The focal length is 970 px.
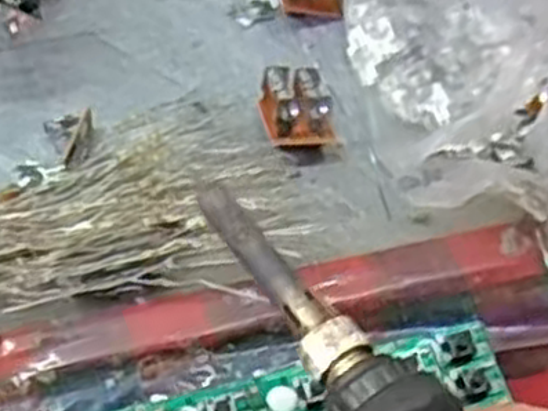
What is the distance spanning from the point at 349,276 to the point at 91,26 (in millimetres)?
114

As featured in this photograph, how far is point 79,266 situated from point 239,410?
0.204 ft

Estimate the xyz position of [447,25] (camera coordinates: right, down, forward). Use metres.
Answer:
(0.052, -0.055, 0.309)

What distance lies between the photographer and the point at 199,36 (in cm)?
30.4

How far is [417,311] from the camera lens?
0.261 m

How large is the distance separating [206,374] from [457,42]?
0.438 feet

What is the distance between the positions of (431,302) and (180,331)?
0.221 feet

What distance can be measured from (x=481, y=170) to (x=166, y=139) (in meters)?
0.089

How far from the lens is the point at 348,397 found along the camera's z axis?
17.4 centimetres

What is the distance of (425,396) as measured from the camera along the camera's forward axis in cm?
17.1

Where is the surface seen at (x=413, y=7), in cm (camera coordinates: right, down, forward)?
(4.2, -6.0, 30.9)

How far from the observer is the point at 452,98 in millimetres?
301

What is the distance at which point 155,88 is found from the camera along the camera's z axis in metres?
0.292

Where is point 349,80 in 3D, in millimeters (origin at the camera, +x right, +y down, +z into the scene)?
(22, -38, 301)

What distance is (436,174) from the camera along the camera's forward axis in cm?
28.5

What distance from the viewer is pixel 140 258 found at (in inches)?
9.86

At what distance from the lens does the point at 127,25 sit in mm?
302
